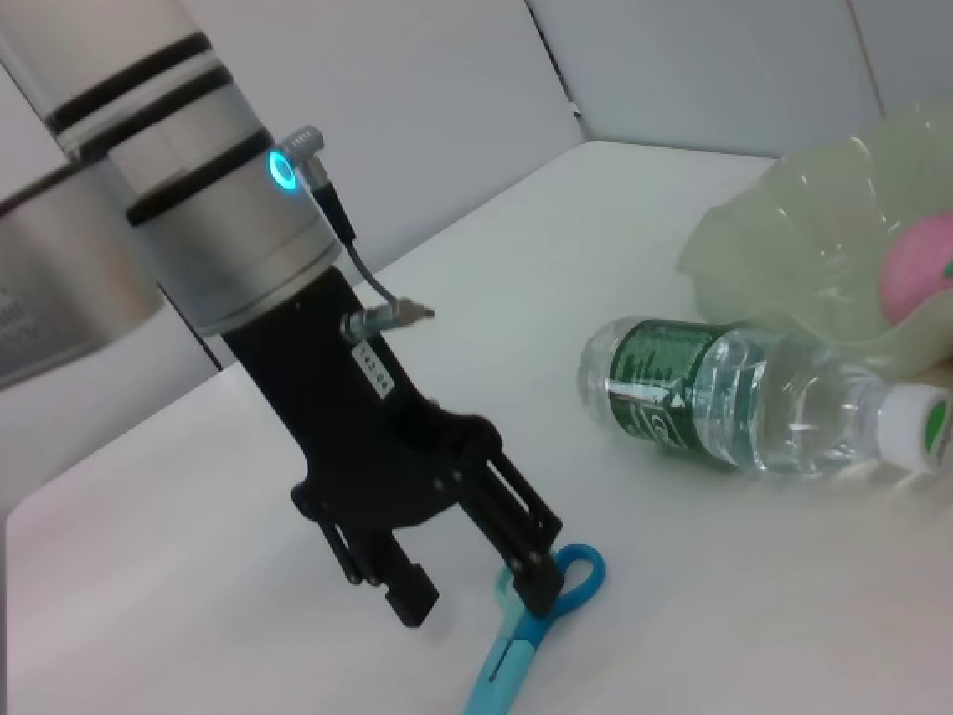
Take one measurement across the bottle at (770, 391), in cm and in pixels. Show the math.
Physical span ≈ 6.1 cm
Edges: (754, 474), (782, 334)
Span in the image = √((782 - 754)² + (474 - 334)²) = 143 px
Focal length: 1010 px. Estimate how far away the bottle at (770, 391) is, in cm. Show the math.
Distance = focal length × physical span / span in the image = 1010 × 6.1 / 143 = 43.1 cm
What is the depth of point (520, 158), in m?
0.96
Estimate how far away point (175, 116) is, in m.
0.31
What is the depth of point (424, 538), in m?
0.52
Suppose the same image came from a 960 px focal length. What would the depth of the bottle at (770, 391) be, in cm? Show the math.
Distance = focal length × physical span / span in the image = 960 × 6.1 / 143 = 41.0 cm
